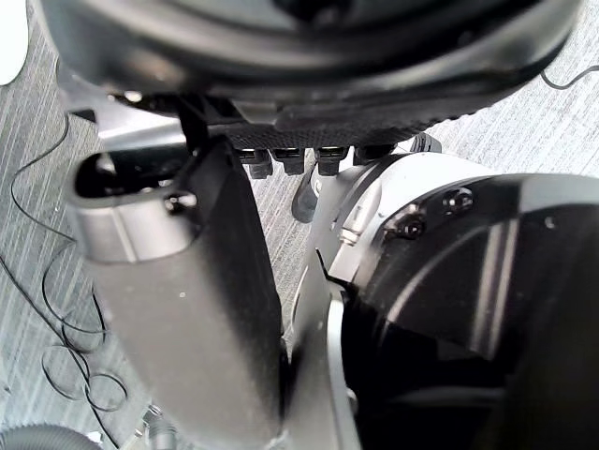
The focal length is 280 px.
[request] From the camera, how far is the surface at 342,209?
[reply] Approx. 11.0 centimeters
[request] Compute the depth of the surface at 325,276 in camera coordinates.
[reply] Approx. 8.7 centimeters
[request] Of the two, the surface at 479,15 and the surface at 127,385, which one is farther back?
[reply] The surface at 127,385
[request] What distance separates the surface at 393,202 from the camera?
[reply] Approx. 9.3 centimeters
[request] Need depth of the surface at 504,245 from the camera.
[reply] Approx. 7.1 centimeters
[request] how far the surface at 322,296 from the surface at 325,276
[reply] Approx. 0.9 centimeters
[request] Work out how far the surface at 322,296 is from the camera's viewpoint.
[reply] Approx. 7.9 centimeters
